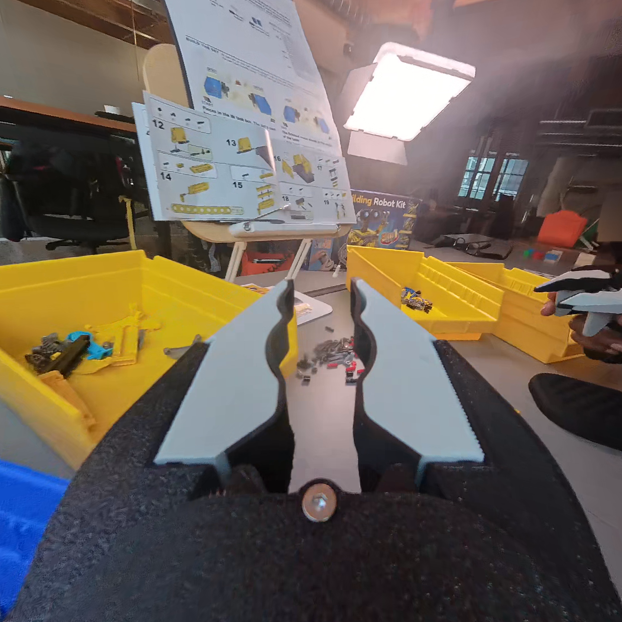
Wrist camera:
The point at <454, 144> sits 417.0 centimeters from the camera.
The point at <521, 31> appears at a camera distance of 325.9 centimeters.
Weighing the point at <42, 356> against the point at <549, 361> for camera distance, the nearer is the point at <42, 356>.
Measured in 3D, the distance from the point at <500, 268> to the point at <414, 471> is 84.7 centimeters.
